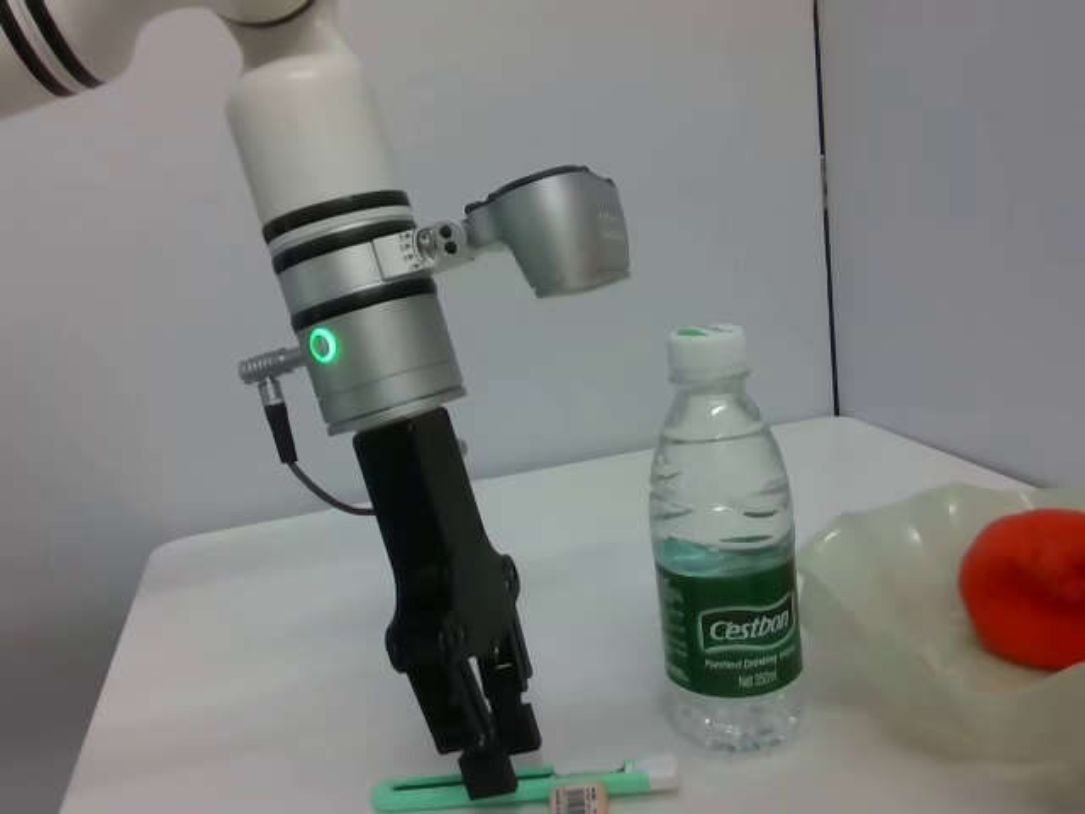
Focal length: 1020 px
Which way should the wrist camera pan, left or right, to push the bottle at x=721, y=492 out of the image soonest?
left
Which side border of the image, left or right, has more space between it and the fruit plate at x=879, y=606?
left
